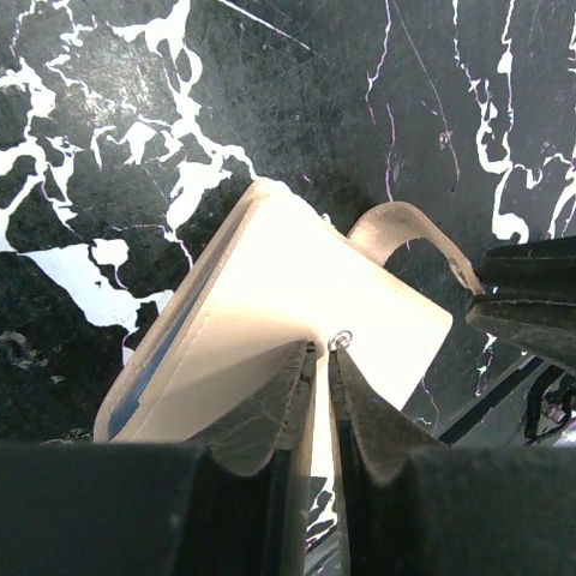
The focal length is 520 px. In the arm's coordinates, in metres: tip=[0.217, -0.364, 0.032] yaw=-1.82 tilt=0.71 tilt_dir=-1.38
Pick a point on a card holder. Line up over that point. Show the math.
Card holder: at (310, 270)
Where the gripper would land: (284, 324)
Gap right in the image ~ -0.002 m
Gap up in the image ~ 0.027 m
Image right, in the arm's axes = (cos(yaw), sin(yaw)) = (cos(-1.82), sin(-1.82)) = (-0.247, -0.969)
Image up, in the arm's axes = (-sin(yaw), cos(yaw)) = (0.969, -0.247)
Move = gap right * image right + gap up * image up = -0.002 * (-0.247, -0.969) + 0.027 * (0.969, -0.247) = (0.027, -0.005) m
New position = tip + move = (0.217, -0.364) + (0.027, -0.005) = (0.244, -0.369) m
Length of the move = sqrt(0.027**2 + (-0.005)**2) = 0.027 m
Lined up already (within 0.02 m)? 0.027 >= 0.02, so no
